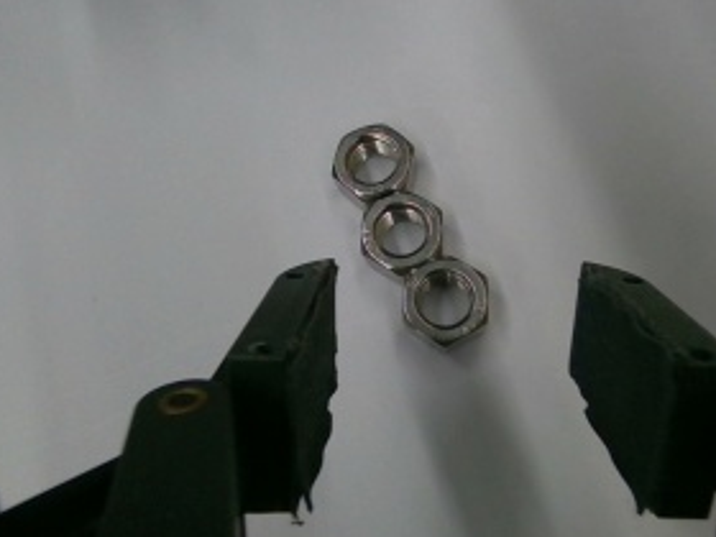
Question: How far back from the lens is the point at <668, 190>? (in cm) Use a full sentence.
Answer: Along the camera's viewing axis, the point at <668, 190> is 14.2cm out.

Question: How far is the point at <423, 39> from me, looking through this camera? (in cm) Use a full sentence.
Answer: The range from the camera to the point at <423, 39> is 16.8cm.

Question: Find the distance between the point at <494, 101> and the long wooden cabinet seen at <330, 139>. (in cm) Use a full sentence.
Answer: I'd need a view that shows the long wooden cabinet, and this one doesn't.

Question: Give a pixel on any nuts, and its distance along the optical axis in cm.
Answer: <402, 228>, 15.1cm

